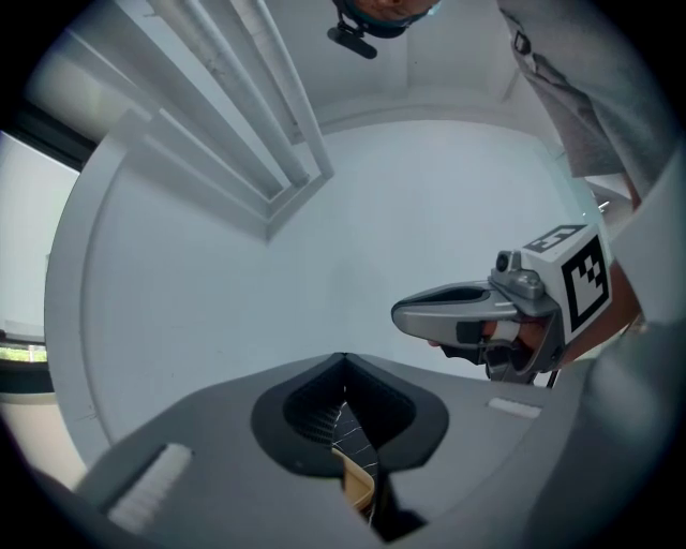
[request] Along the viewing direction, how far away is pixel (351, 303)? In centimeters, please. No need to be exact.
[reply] 88
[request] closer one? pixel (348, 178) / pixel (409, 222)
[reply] pixel (409, 222)
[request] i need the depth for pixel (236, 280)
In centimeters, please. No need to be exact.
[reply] 75
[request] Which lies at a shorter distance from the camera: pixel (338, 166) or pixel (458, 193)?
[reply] pixel (458, 193)
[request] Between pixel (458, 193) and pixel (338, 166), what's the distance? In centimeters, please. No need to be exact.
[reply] 84
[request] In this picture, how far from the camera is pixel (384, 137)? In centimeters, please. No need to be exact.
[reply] 102
